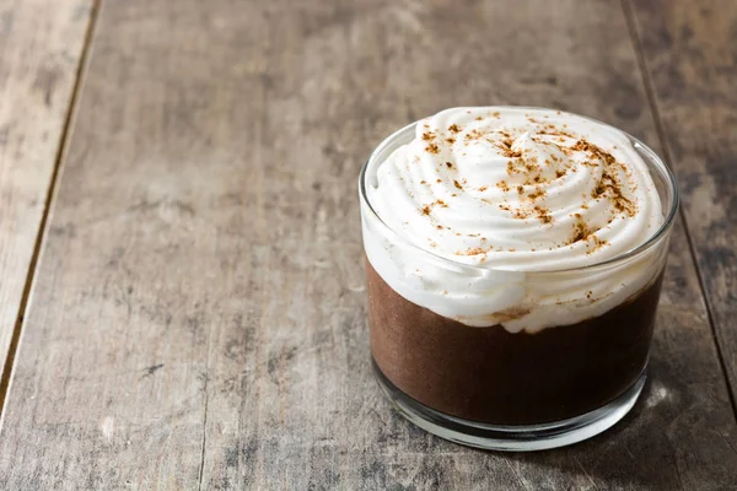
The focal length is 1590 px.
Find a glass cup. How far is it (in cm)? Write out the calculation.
Position in the image: (501, 357)
Opposite edges: (371, 325), (649, 343)
Apparent size = sqrt((649 - 371)^2 + (343 - 325)^2) = 279 px
Physical size ≈ 7.6 cm
Depth = focal length * physical size / apparent size = 1590 * 7.6 / 279 = 43.3 cm
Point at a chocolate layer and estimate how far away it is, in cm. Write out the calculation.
Position in the image: (509, 360)
Opposite edges: (371, 350), (646, 362)
Apparent size = sqrt((646 - 371)^2 + (362 - 350)^2) = 275 px
Physical size ≈ 7.5 cm
Depth = focal length * physical size / apparent size = 1590 * 7.5 / 275 = 43.4 cm
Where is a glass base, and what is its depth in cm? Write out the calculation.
Position in the image: (511, 433)
Opposite edges: (393, 404), (617, 421)
Apparent size = sqrt((617 - 393)^2 + (421 - 404)^2) = 225 px
Physical size ≈ 6.3 cm
Depth = focal length * physical size / apparent size = 1590 * 6.3 / 225 = 44.5 cm
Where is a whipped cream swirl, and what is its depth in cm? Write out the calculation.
Position in the image: (514, 217)
Opposite edges: (364, 212), (661, 220)
Apparent size = sqrt((661 - 364)^2 + (220 - 212)^2) = 297 px
Physical size ≈ 7.9 cm
Depth = focal length * physical size / apparent size = 1590 * 7.9 / 297 = 42.3 cm
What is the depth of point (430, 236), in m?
0.418
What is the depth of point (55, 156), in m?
0.580
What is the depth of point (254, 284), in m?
0.516
